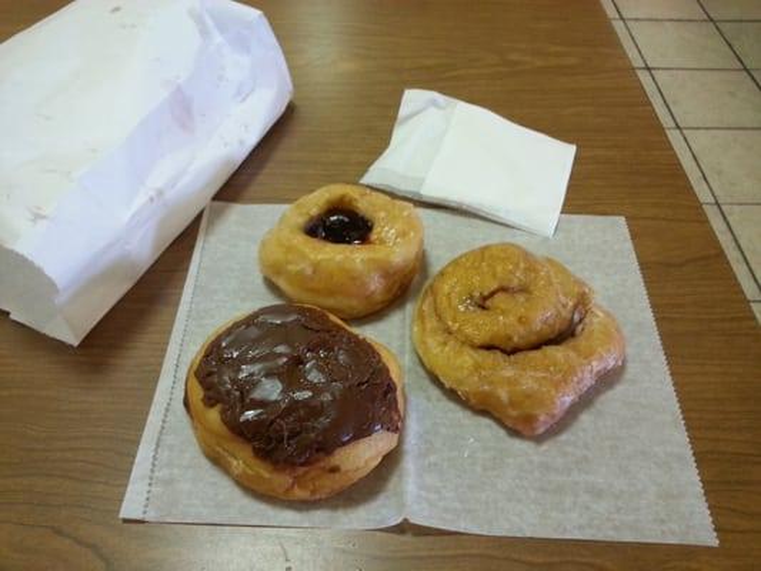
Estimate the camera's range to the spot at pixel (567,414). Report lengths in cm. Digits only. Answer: 43.0
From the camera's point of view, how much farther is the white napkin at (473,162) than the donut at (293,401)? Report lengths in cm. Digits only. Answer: 13.3
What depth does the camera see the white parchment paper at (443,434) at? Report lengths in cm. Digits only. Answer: 42.4
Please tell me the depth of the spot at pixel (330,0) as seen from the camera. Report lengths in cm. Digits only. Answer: 62.9
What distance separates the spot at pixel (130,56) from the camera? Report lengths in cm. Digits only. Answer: 48.1
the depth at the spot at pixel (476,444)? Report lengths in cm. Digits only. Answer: 42.1
